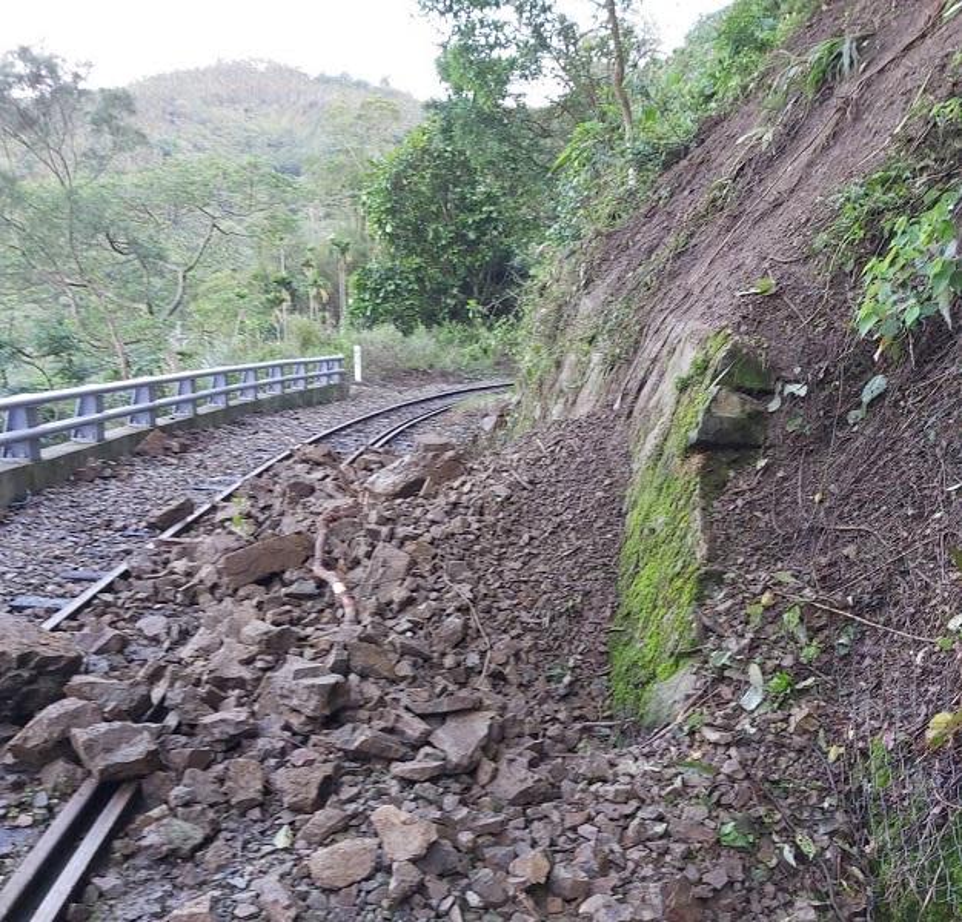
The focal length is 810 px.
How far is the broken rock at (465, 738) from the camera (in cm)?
364.5
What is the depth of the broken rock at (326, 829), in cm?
320.2
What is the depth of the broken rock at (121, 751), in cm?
359.2
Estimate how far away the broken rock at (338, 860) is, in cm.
297.1
